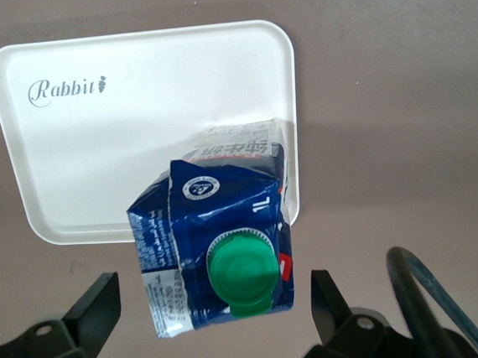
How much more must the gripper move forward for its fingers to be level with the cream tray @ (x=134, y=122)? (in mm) 182 mm
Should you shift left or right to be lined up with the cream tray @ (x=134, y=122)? left
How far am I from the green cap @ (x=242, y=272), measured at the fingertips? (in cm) 3.3 cm
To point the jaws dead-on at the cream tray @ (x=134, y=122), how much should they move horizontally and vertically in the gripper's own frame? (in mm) left 93 mm, then up 76 mm
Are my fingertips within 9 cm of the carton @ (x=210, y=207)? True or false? true
